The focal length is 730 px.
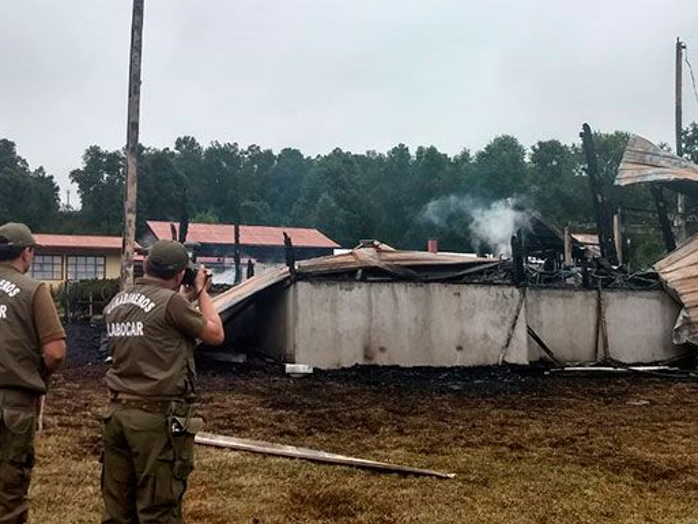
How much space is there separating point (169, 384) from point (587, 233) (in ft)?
88.7

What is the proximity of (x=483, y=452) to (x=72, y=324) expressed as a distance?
1771 centimetres

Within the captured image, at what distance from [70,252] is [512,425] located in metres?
27.9

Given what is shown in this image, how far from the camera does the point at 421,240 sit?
48.1 m

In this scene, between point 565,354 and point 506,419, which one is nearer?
point 506,419

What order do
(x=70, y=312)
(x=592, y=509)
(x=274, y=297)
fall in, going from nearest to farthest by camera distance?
(x=592, y=509) → (x=274, y=297) → (x=70, y=312)

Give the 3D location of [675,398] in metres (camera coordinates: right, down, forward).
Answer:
(5.09, 2.13, 10.95)

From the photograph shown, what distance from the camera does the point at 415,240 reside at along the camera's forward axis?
158ft

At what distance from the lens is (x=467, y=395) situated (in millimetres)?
11244

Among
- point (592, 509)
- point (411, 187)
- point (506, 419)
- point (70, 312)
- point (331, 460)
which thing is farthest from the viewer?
point (411, 187)

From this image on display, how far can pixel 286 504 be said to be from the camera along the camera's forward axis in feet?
18.1

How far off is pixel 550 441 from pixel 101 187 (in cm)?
5217

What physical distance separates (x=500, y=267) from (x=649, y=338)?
3.62 metres

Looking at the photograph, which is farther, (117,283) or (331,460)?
(117,283)

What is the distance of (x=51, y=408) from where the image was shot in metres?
9.44

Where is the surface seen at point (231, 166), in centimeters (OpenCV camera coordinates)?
(-1066, -878, 6873)

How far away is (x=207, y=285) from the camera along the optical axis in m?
4.28

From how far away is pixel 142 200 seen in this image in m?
54.1

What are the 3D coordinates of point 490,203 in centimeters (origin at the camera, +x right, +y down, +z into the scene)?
(893, -370, 4541)

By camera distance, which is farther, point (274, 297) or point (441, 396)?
point (274, 297)

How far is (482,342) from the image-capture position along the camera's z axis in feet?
45.9

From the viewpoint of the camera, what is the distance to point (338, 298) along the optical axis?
526 inches

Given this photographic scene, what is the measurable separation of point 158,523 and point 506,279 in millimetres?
11956
